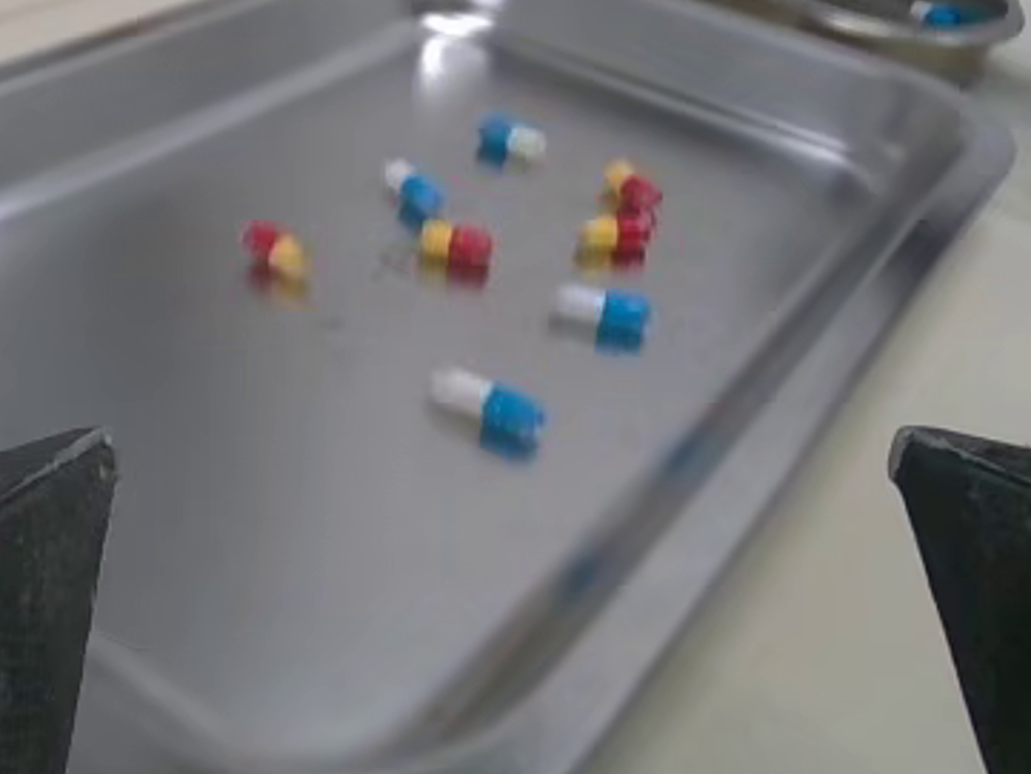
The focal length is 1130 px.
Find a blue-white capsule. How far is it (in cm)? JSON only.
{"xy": [618, 315], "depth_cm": 24.7}
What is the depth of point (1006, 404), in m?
0.242
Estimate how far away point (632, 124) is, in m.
0.340
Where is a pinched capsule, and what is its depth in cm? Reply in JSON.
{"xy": [509, 421], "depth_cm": 21.6}
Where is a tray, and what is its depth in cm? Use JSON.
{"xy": [375, 629], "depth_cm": 17.5}
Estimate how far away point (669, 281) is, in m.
0.268
